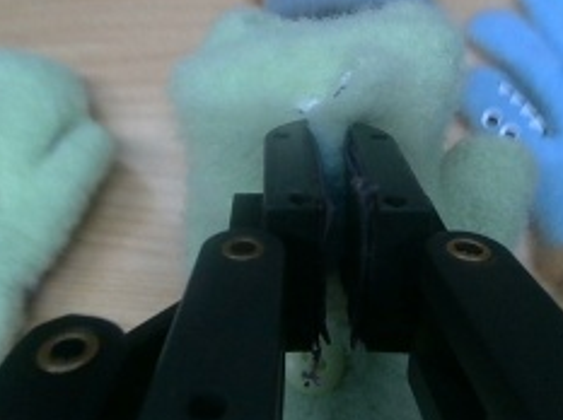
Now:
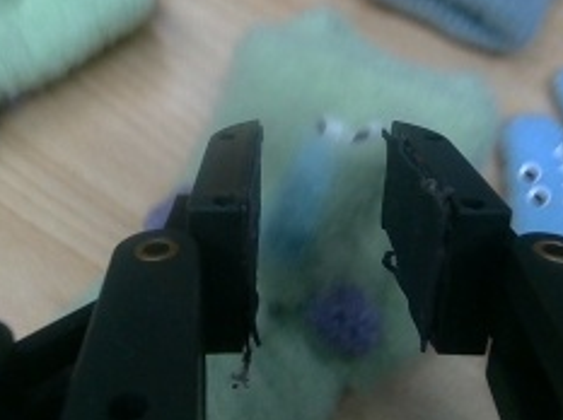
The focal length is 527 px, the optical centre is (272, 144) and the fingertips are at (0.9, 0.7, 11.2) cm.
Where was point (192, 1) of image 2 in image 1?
[139, 121]
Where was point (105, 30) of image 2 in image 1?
[85, 185]
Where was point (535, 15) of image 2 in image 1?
out of view
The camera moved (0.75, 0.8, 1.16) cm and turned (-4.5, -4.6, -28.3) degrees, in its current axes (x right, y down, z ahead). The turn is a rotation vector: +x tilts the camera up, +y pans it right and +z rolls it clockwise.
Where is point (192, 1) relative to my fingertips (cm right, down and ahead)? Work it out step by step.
Same point in image 1: (139, 121)
Lens distortion: small
Corrected for the turn = (139, 121) rotated by (4.5, 4.6, 28.3) degrees = (217, 32)
Disparity in y = 32 - 1 = 31 px
Pixels from centre = 32 - 144 = -112 px
Depth = (focal length * move down - pixels from centre * move ahead) / disparity = (527 * 0.8 - (-112) * 1.16) / 31 = (421.6 - (-129.92)) / 31 = 551.52 / 31 = 17.8 cm
Right of the camera = (x - centre x) * depth / focal length = (192 - 272) * 17.8 / 527 = -2.7 cm
Down from the camera = (y - centre y) * depth / focal length = (1 - 144) * 17.8 / 527 = -4.8 cm
Offset = (right, down, depth) - fingertips = (-2.7, -4.8, 17.8) - (0.9, 0.7, 11.2) = (-3.6, -5.5, 6.6) cm
Between the fingers? no
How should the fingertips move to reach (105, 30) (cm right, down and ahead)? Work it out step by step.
Same point in image 1: (85, 185)
Lens distortion: small
Corrected for the turn = (85, 185) rotated by (4.5, 4.6, 28.3) degrees = (142, 63)
Disparity in x = 142 - 105 = 37 px
Pixels from centre = 142 - 272 = -130 px
Depth = (focal length * move right - pixels from centre * move ahead) / disparity = (527 * 0.75 - (-130) * 1.16) / 37 = (395.25 - (-150.8)) / 37 = 546.05 / 37 = 14.8 cm
Right of the camera = (x - centre x) * depth / focal length = (105 - 272) * 14.8 / 527 = -4.7 cm
Down from the camera = (y - centre y) * depth / focal length = (30 - 144) * 14.8 / 527 = -3.2 cm
Offset = (right, down, depth) - fingertips = (-4.7, -3.2, 14.8) - (0.9, 0.7, 11.2) = (-5.6, -3.9, 3.6) cm
Between the fingers? no
